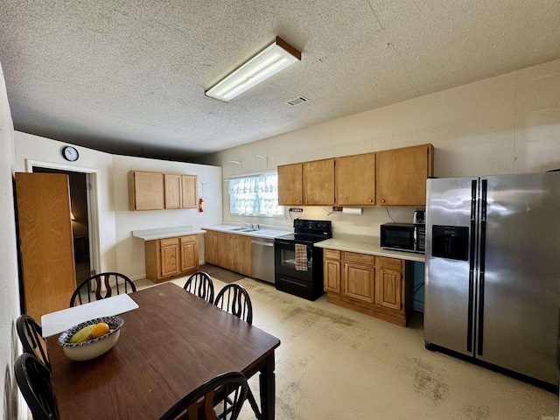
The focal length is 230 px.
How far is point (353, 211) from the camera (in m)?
3.51
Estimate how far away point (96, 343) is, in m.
1.18
